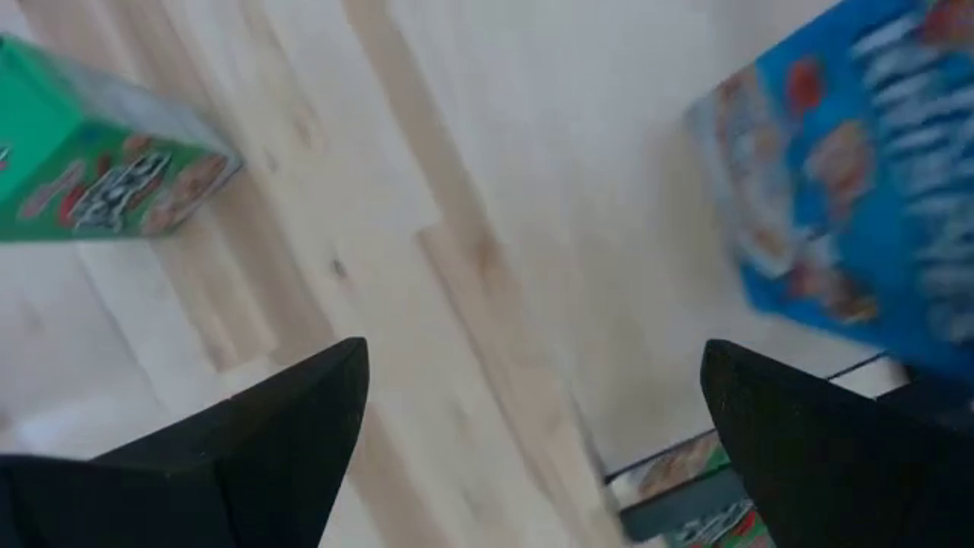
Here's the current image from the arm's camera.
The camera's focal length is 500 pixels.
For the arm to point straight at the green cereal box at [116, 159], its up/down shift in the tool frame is 3 cm up.
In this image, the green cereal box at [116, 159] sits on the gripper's left.
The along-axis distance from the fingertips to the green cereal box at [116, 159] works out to 12 cm.
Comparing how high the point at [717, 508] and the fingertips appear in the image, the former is lower.
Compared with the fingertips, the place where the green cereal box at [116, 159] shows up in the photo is higher.
